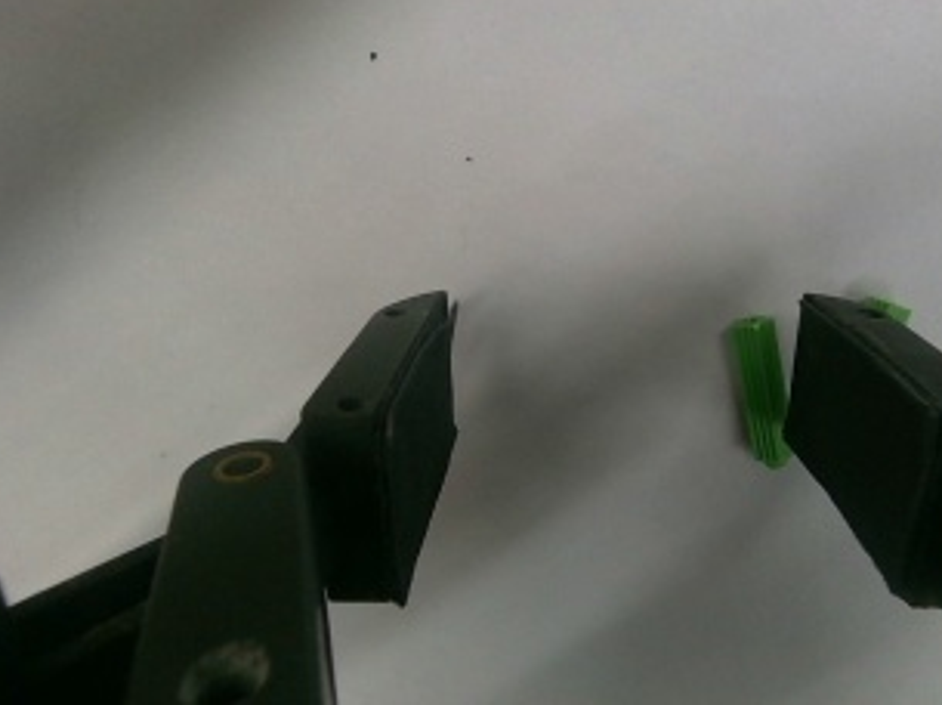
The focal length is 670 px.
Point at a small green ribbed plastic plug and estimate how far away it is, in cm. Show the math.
Position in the image: (758, 388)
Edges: (748, 316), (769, 463)
Span in the image = √((769 - 748)² + (463 - 316)²) = 148 px
Real span ≈ 2.6 cm
Distance from the camera = focal length × real span / span in the image = 670 × 2.6 / 148 = 11.8 cm
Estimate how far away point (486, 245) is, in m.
0.115
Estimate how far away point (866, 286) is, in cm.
11.1
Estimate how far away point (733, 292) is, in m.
0.113
